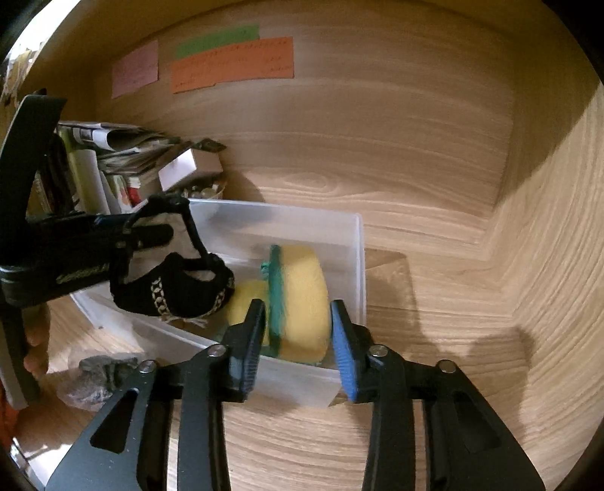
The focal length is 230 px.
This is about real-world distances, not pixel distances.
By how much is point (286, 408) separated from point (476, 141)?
0.375 metres

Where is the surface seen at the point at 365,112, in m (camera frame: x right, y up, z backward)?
(0.089, 0.178, -0.253)

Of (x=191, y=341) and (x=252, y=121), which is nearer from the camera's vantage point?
(x=191, y=341)

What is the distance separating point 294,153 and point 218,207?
0.462ft

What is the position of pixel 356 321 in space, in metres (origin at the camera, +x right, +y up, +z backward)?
(0.033, -0.039, -0.123)

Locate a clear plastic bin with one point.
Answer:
[351,242]

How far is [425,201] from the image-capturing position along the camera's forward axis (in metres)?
0.299

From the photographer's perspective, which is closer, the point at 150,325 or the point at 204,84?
the point at 150,325

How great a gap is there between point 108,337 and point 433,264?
398 millimetres

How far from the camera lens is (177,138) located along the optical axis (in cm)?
32.4

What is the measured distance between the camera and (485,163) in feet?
0.765

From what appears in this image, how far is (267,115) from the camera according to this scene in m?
0.285

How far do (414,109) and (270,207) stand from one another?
225 millimetres

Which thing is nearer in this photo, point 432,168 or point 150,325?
point 150,325

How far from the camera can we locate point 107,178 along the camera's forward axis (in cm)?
25.6

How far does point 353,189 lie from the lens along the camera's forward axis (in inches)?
12.60

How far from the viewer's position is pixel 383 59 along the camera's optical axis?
202 millimetres

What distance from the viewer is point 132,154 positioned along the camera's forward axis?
0.243m
